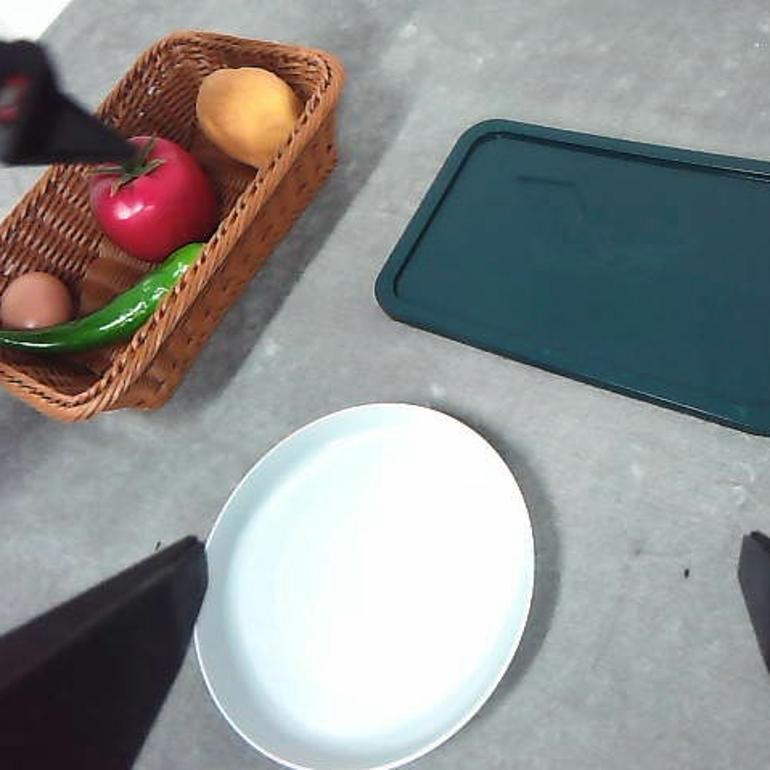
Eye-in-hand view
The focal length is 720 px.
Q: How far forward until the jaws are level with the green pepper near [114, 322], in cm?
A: That'd be 35.1 cm.
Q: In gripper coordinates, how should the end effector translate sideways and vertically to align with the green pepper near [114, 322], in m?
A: Aligning the claw with the green pepper near [114, 322] in the gripper's own frame takes 0.232 m left and 0.061 m down.
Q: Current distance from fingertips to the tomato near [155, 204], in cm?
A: The fingertips are 44.1 cm from the tomato near [155, 204].
